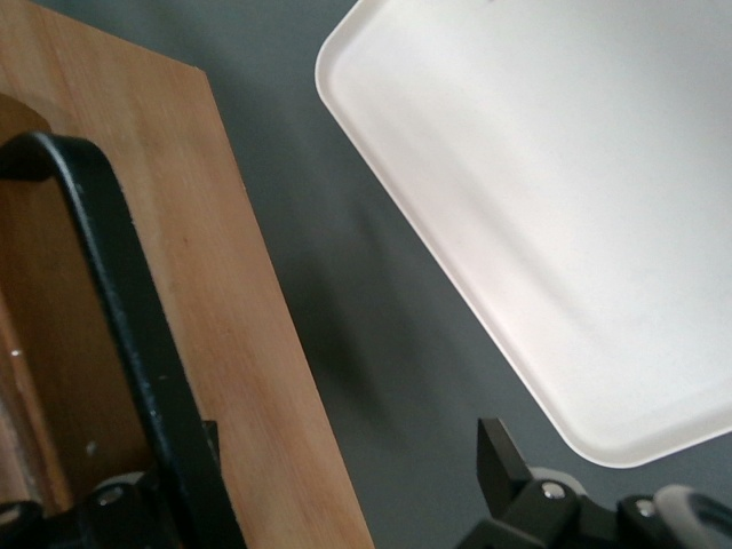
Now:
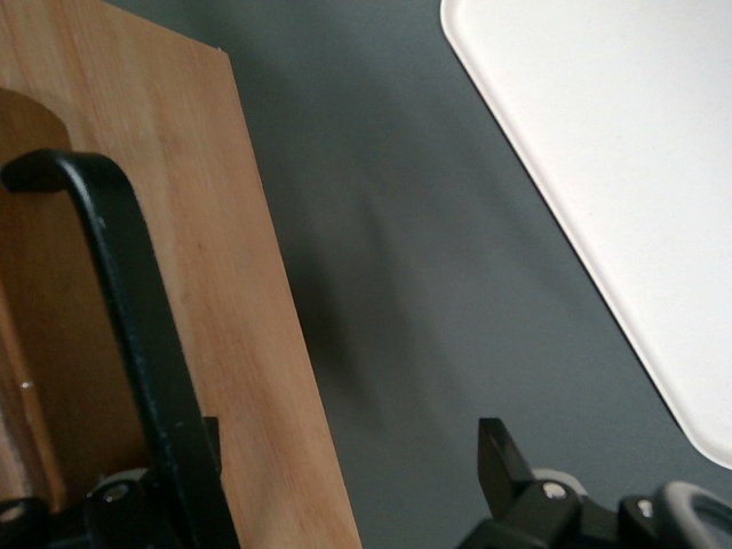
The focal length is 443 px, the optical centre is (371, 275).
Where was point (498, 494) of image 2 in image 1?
on the gripper
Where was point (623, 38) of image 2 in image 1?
[459, 93]
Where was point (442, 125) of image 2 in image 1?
[328, 177]
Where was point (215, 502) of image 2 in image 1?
on the gripper
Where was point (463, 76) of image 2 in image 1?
[340, 134]
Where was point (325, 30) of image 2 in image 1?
[228, 104]
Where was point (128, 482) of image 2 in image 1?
on the gripper
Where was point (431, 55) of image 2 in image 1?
[313, 119]
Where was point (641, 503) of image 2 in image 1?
on the gripper
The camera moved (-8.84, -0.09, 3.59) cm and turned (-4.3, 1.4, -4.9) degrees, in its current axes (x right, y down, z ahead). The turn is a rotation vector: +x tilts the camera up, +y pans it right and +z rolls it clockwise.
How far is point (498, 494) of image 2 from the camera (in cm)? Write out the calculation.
In image 1: it moves with the camera, so can't triangulate
Depth by eye ~ 11.3 cm
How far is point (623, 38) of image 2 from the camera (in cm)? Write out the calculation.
In image 1: (459, 93)
Lens distortion: small
Without the rotation = (459, 93) rotated by (4.3, -1.4, 4.9) degrees = (468, 62)
Shift in x = 468 - 623 = -155 px
Pixels from centre = 468 - 371 = 97 px
Depth = (focal length * move right - pixels from centre * move ahead) / shift = (443 * (-8.84) - 97 * 3.59) / (-155) = (-3916.12 - 348.23) / (-155) = -4264.35 / (-155) = 27.5 cm
